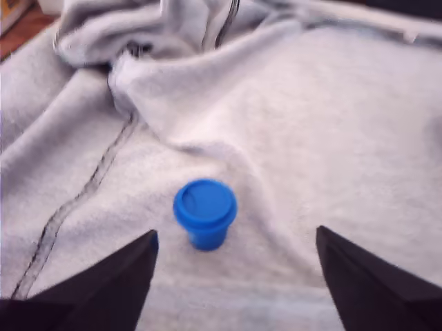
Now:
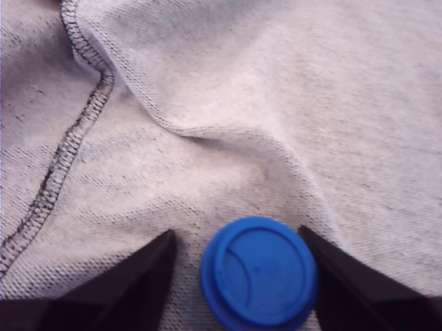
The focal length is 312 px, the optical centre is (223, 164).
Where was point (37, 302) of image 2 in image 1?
on the gripper
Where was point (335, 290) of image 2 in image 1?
on the gripper
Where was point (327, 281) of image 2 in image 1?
on the gripper
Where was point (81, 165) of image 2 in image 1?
[115, 166]
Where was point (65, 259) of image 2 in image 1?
[103, 211]
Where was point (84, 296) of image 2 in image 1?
on the gripper
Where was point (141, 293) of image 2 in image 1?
on the gripper
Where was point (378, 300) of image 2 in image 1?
on the gripper
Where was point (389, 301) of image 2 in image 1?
on the gripper
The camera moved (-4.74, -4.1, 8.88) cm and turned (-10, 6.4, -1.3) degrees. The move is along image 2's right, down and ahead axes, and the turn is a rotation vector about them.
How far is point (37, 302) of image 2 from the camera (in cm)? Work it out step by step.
Same point in image 1: it moves with the camera, so can't triangulate
Estimated depth ≈ 5.9 cm
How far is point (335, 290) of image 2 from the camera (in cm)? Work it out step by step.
Same point in image 1: it moves with the camera, so can't triangulate
Estimated depth ≈ 9.4 cm
